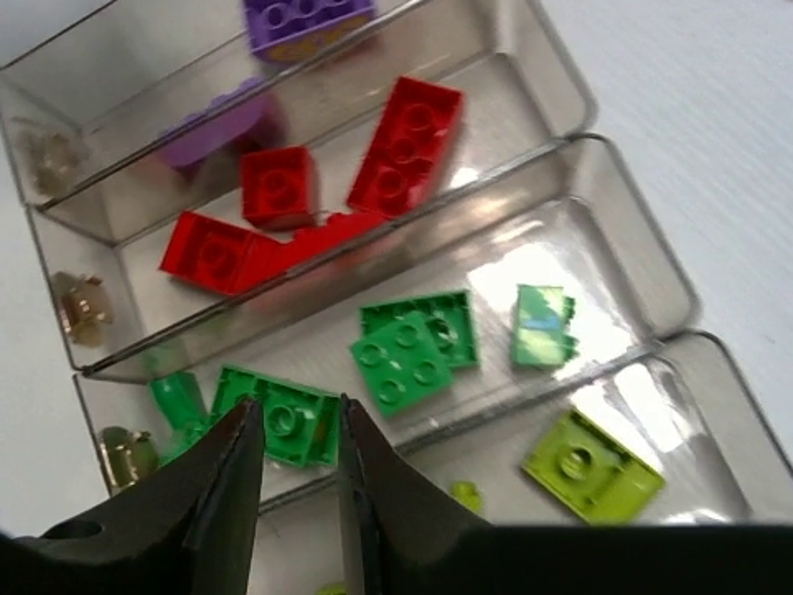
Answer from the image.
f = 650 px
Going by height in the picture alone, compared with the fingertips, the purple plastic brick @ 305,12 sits higher.
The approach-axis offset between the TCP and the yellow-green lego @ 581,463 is 4.4 cm.
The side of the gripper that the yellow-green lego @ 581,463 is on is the right.
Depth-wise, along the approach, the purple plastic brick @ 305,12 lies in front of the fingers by 24.4 cm.
